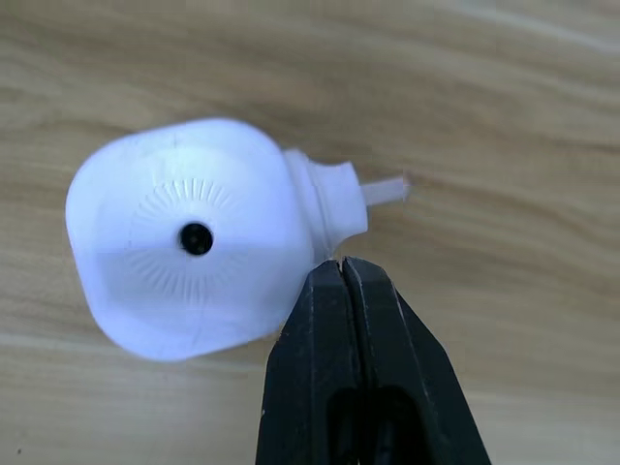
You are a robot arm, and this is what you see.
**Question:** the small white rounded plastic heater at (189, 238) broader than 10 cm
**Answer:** no

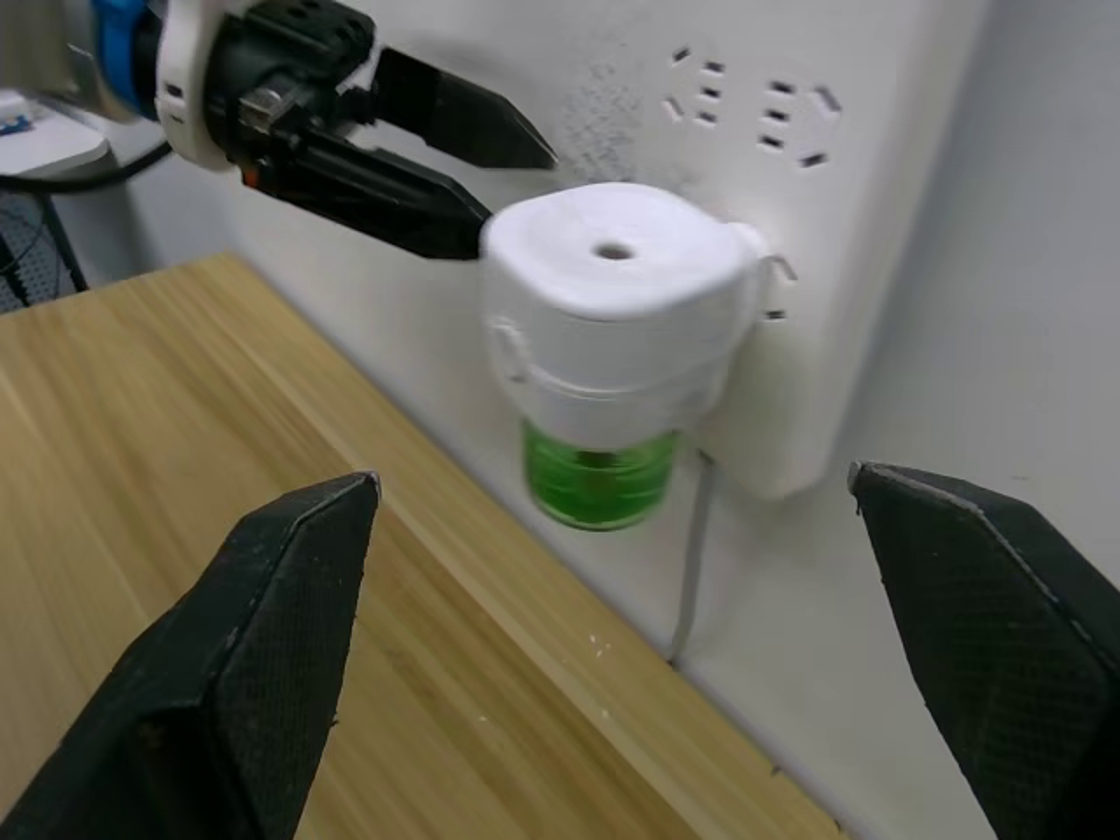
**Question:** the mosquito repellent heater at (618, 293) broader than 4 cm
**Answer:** yes

